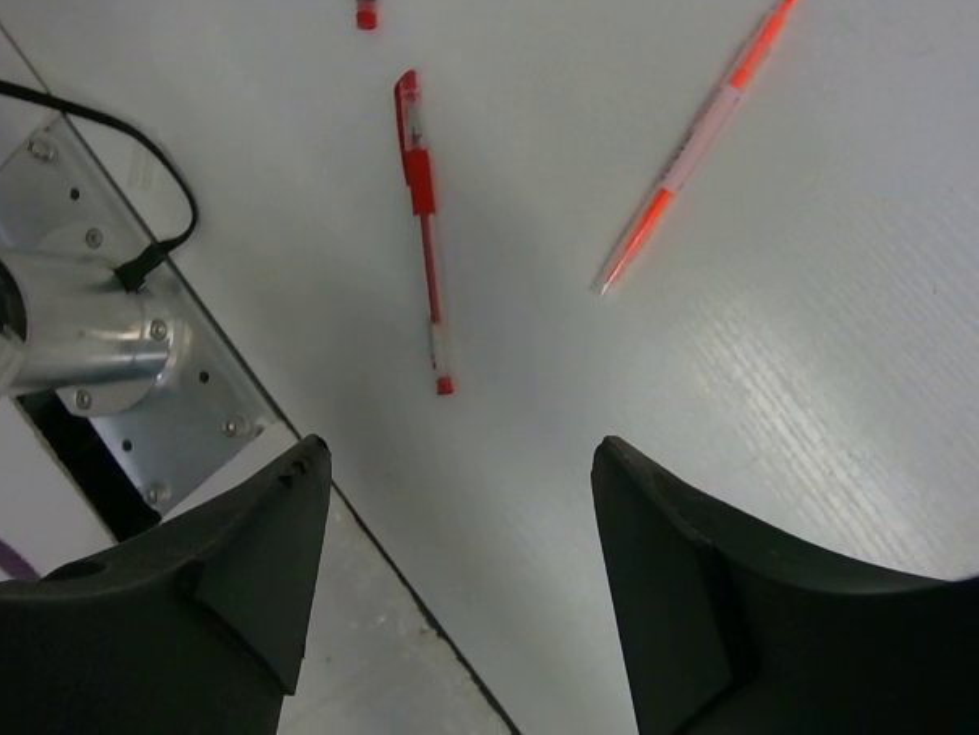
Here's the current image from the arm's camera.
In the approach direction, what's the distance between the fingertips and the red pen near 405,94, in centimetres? 19.8 centimetres
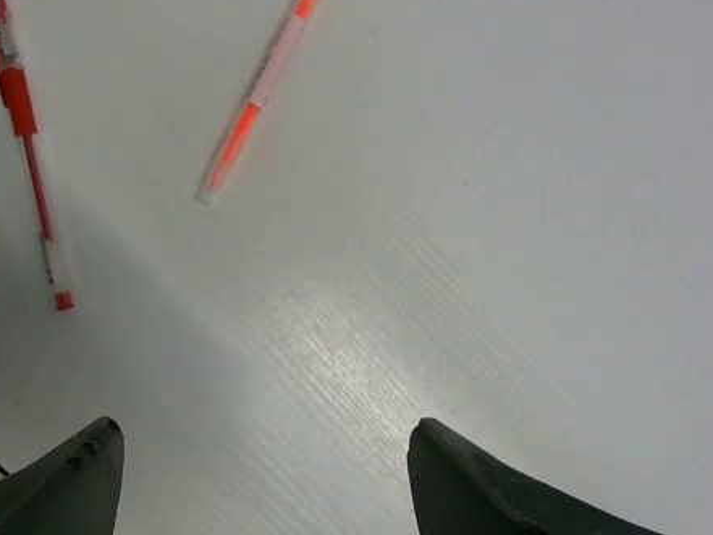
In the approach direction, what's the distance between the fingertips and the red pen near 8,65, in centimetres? 20.5 centimetres
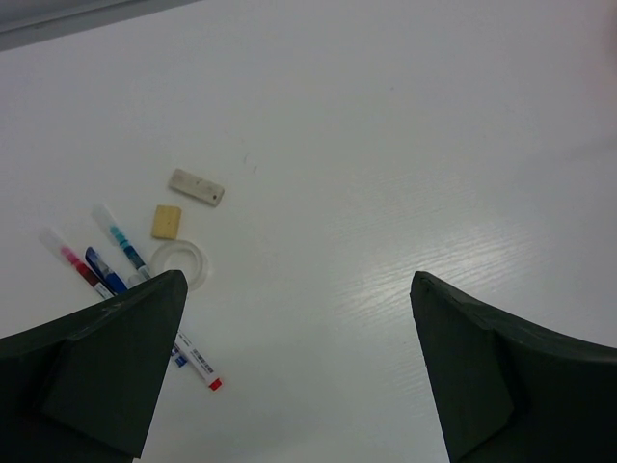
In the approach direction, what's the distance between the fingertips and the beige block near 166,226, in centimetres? 15.9 centimetres
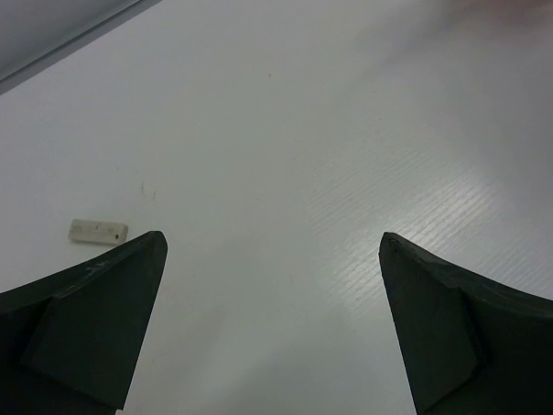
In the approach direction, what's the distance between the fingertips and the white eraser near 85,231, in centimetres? 11.1 centimetres
